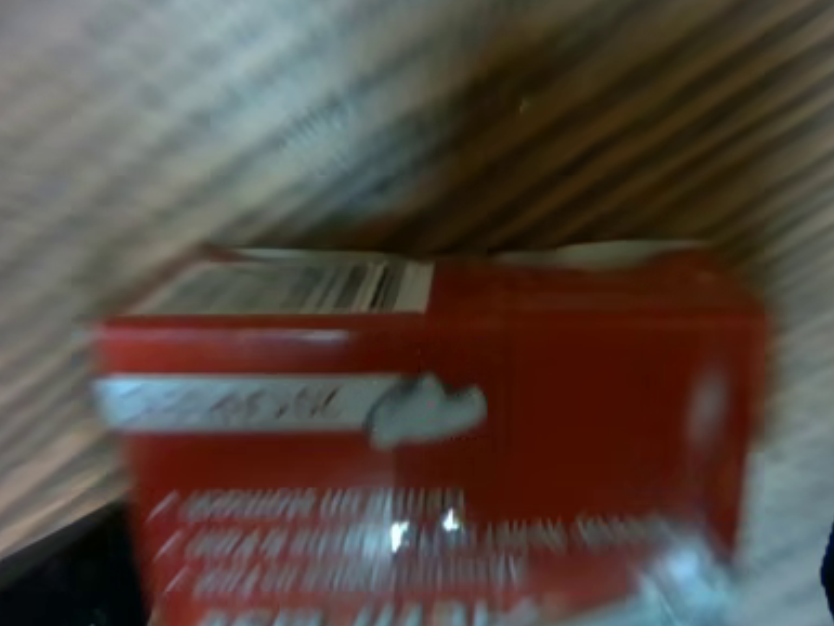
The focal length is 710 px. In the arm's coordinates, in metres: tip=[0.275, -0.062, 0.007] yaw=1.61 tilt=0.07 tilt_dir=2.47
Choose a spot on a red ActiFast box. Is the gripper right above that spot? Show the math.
Red ActiFast box: pixel (436, 438)
Spot straight below the gripper: (479, 543)
Gap right in the image ≈ -0.005 m
Gap up in the image ≈ 0.025 m
Image right, in the arm's axes = (cos(yaw), sin(yaw)) = (cos(1.61), sin(1.61)) = (-0.039, 0.999)
Image up, in the arm's axes = (-sin(yaw), cos(yaw)) = (-0.999, -0.039)
Move = gap right × image right + gap up × image up = -0.005 × (-0.039, 0.999) + 0.025 × (-0.999, -0.039) = (-0.025, -0.006) m
Goal = tip + move = (0.275, -0.062) + (-0.025, -0.006) = (0.250, -0.068) m
Length of the move = √((-0.025)² + (-0.006)²) = 0.026 m
Lined up (within 0.02 m)? 0.026 ≥ 0.02, so no
